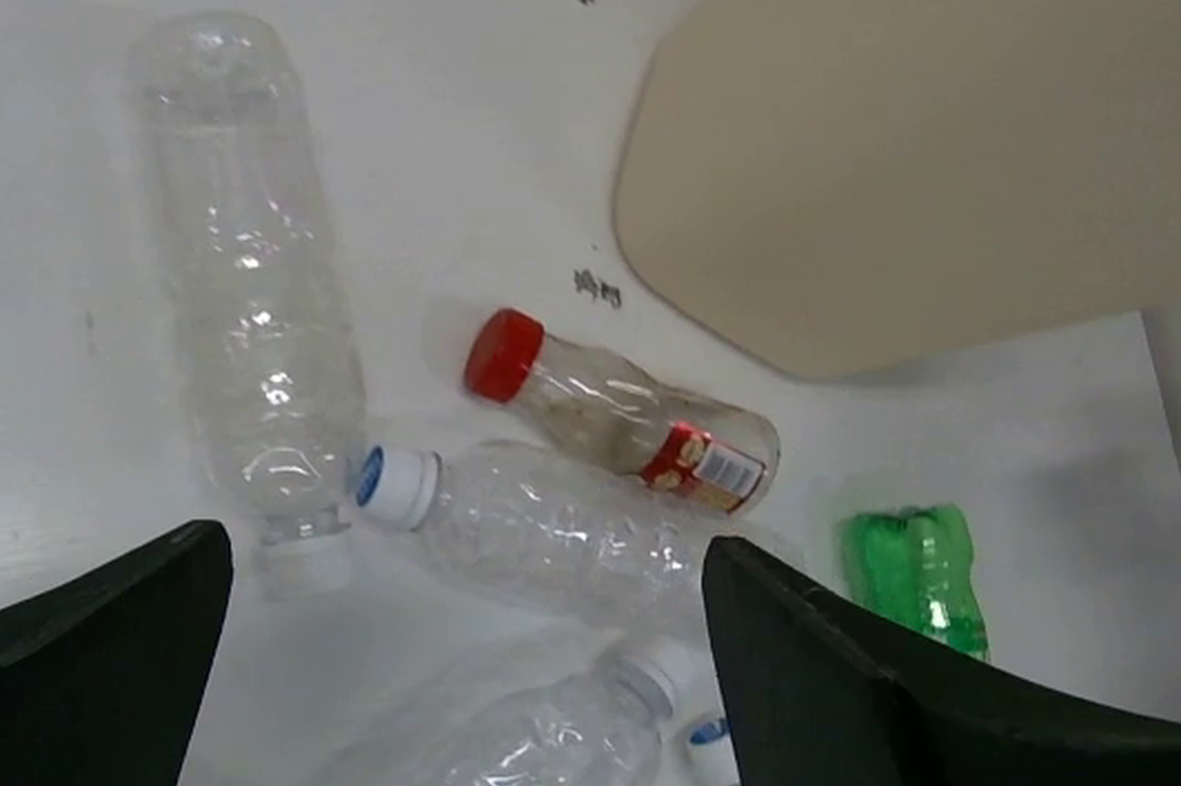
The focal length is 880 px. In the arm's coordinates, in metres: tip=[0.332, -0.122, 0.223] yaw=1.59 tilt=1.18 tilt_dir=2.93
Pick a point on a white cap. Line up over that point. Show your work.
White cap: at (396, 489)
Where the gripper would land: (212, 605)
Error right in the picture ≈ 0.055 m
Error up in the picture ≈ 0.042 m
Picture right, in the arm's axes = (cos(yaw), sin(yaw)) = (cos(1.59), sin(1.59)) = (-0.019, 1.000)
Picture up, in the arm's axes = (-sin(yaw), cos(yaw)) = (-1.000, -0.019)
Move = error right × picture right + error up × picture up = 0.055 × (-0.019, 1.000) + 0.042 × (-1.000, -0.019) = (-0.043, 0.054) m
Goal = tip + move = (0.332, -0.122) + (-0.043, 0.054) = (0.289, -0.068) m
Length of the move = √((-0.043)² + 0.054²) = 0.069 m
Lined up already (within 0.02 m)? 0.069 ≥ 0.02, so no
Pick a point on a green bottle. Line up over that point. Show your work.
Green bottle: at (904, 560)
Where the gripper would land: (212, 605)
Error right in the picture ≈ 0.342 m
Error up in the picture ≈ 0.032 m
Picture right, in the arm's axes = (cos(yaw), sin(yaw)) = (cos(1.59), sin(1.59)) = (-0.019, 1.000)
Picture up, in the arm's axes = (-sin(yaw), cos(yaw)) = (-1.000, -0.019)
Move = error right × picture right + error up × picture up = 0.342 × (-0.019, 1.000) + 0.032 × (-1.000, -0.019) = (-0.038, 0.341) m
Goal = tip + move = (0.332, -0.122) + (-0.038, 0.341) = (0.294, 0.219) m
Length of the move = √((-0.038)² + 0.341²) = 0.343 m
Lined up already (within 0.02 m)? 0.343 ≥ 0.02, so no
